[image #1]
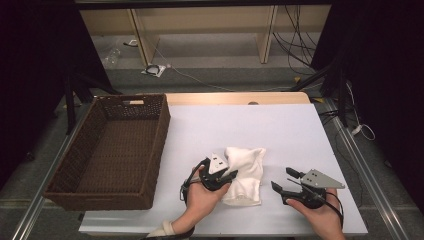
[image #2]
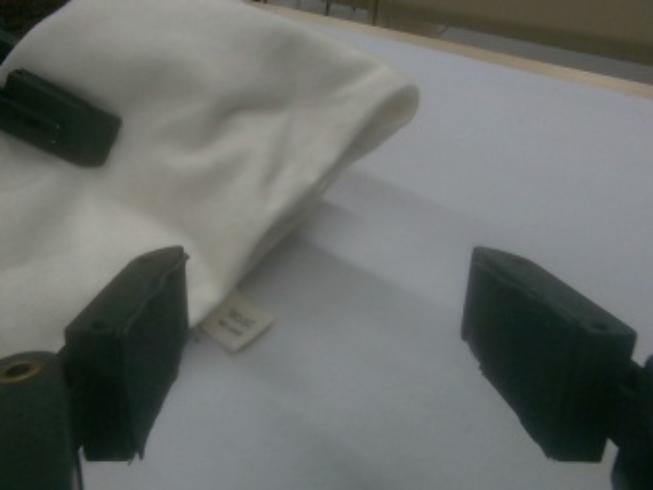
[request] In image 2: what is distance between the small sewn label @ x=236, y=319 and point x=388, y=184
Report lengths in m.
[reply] ~0.127 meters
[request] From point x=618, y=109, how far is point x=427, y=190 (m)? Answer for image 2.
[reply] ~0.195 meters
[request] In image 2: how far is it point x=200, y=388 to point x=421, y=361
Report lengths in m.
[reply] ~0.083 meters
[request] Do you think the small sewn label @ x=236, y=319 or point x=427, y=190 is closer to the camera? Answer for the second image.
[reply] the small sewn label @ x=236, y=319
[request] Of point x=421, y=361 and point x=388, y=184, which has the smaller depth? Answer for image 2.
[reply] point x=421, y=361
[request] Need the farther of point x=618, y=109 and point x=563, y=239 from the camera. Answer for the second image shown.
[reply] point x=618, y=109
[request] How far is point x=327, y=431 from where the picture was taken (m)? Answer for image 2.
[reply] ~0.149 meters
